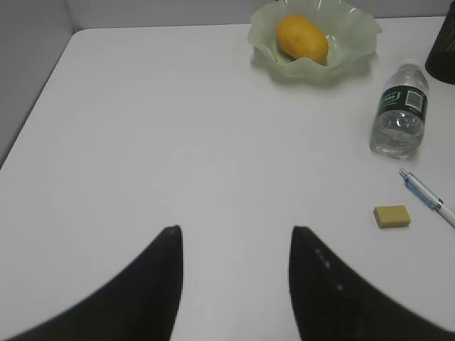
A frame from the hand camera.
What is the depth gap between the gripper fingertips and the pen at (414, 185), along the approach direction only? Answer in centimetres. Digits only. 27.7
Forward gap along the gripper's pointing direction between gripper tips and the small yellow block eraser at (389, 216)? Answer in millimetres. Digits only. 236
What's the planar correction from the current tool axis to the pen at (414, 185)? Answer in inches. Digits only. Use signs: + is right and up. [+8.5, -4.0]
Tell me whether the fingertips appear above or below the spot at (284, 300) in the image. above
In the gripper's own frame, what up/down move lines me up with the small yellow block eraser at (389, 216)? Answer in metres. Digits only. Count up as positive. -0.120
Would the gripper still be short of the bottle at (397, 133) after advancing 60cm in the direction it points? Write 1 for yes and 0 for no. 0
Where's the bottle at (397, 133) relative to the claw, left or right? right
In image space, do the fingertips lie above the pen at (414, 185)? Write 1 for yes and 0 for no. 0
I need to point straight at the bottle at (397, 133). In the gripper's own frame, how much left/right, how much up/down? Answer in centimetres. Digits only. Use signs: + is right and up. [+19.8, -4.7]
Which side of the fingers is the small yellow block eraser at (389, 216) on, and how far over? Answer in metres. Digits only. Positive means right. +0.171
